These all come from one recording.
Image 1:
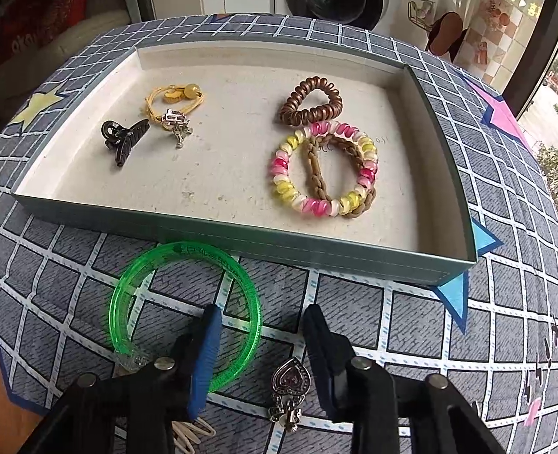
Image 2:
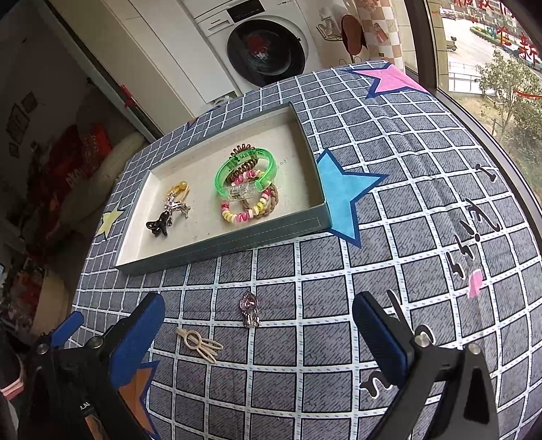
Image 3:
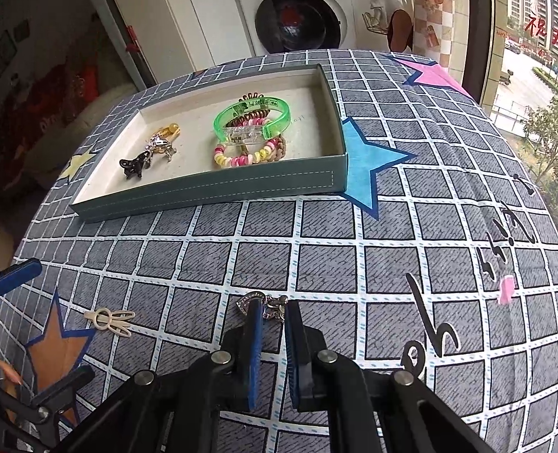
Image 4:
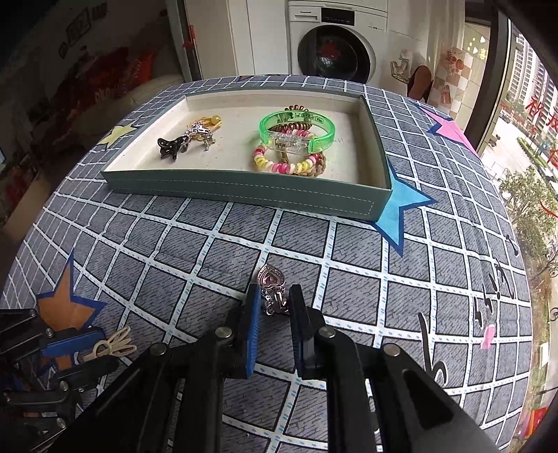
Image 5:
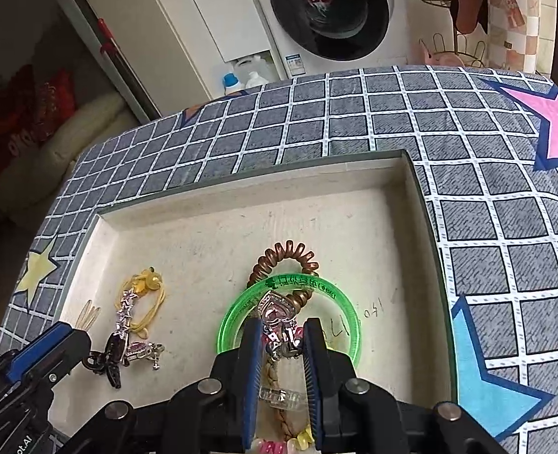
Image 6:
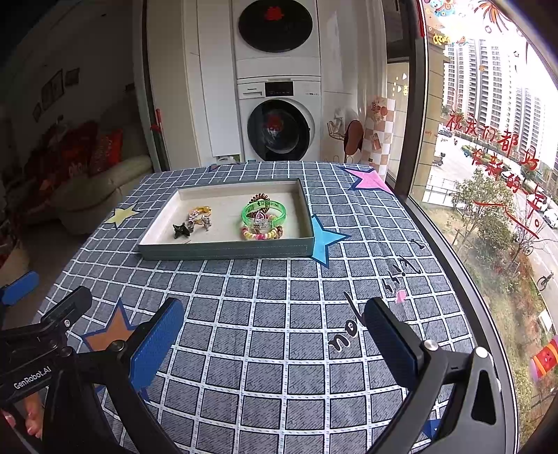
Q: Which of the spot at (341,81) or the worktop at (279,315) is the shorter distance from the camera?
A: the worktop at (279,315)
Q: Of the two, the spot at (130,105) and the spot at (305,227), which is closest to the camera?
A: the spot at (305,227)
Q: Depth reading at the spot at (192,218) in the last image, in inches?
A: 15.4in
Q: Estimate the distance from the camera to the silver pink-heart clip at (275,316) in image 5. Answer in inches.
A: 5.1in
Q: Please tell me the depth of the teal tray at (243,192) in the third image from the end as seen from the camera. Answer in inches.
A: 6.4in
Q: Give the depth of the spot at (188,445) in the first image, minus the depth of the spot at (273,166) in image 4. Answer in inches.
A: -3.3in
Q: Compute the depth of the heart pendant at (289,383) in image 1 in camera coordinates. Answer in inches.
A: 4.2in
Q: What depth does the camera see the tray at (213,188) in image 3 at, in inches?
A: 7.5in
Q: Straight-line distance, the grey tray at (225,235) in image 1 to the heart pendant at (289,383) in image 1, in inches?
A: 2.9in
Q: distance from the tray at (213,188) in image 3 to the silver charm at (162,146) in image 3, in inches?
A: 4.4in
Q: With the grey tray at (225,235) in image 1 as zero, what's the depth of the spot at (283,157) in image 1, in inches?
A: 1.8in
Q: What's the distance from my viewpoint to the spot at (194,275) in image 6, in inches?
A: 11.7in
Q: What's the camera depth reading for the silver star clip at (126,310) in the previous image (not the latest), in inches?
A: 8.2in
